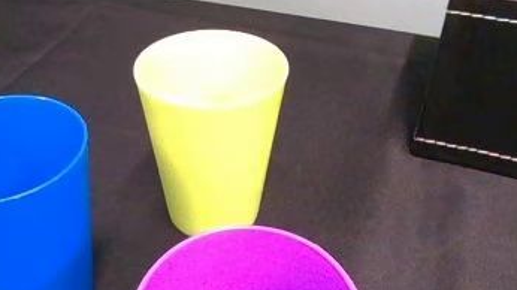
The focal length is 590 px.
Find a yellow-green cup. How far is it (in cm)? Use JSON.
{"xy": [208, 84], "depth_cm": 27.8}
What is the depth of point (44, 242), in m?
0.202
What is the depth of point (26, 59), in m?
0.422
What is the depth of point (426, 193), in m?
0.303
